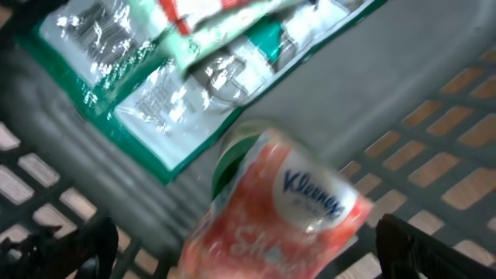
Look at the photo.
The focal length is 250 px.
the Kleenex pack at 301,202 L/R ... right
